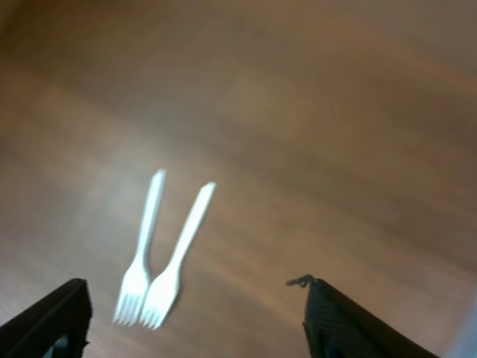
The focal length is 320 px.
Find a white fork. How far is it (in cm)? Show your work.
Location: (134, 287)
Endpoints: (125, 323), (163, 170)
Size in the image = √((163 − 125)² + (323 − 170)²) = 158 px
True size ≈ 17.4 cm
Distance = focal length × true size ÷ size in the image = 320 × 17.4 ÷ 158 = 35.2 cm
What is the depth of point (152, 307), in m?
0.348
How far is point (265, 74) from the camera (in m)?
0.413
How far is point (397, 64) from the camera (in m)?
0.410
